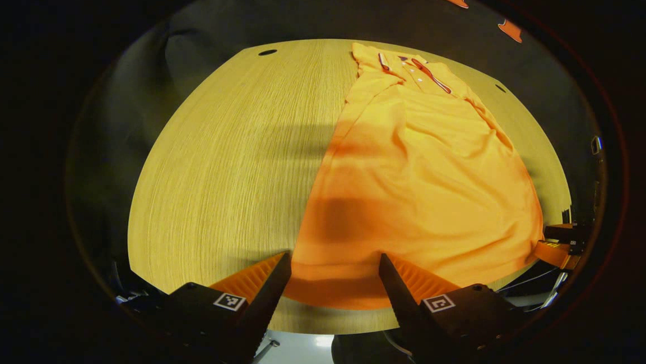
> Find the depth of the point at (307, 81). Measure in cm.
26.7 centimeters
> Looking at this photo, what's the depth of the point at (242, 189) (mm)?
181 millimeters
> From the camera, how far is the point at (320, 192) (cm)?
17.3 centimeters
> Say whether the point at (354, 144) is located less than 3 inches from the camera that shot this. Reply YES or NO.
NO
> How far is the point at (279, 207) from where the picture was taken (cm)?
17.0 centimeters
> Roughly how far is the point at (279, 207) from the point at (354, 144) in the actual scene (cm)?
11.0 centimeters
